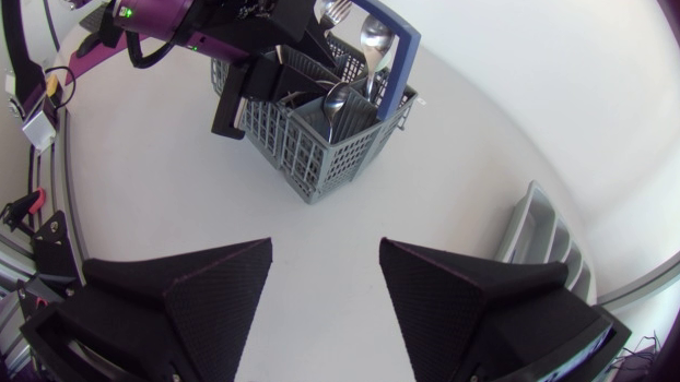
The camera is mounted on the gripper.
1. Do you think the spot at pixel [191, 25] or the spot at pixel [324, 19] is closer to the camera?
The spot at pixel [191, 25], it seems.
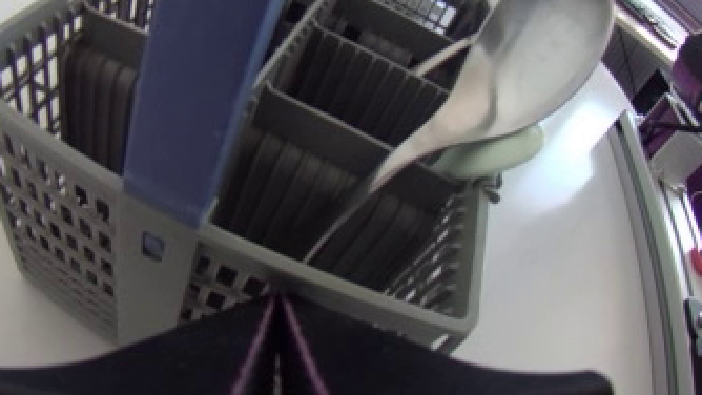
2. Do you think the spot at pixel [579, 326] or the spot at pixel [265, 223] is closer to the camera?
The spot at pixel [265, 223], it seems.
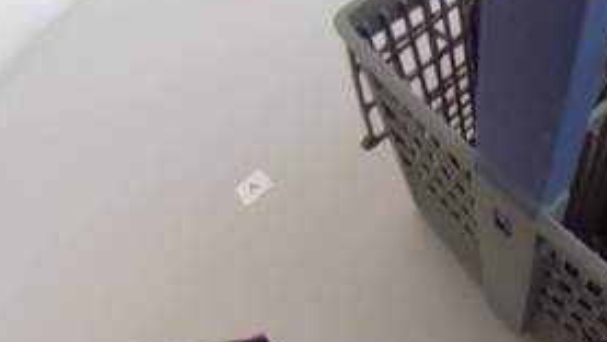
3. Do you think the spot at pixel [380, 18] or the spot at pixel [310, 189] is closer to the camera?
The spot at pixel [380, 18], it seems.
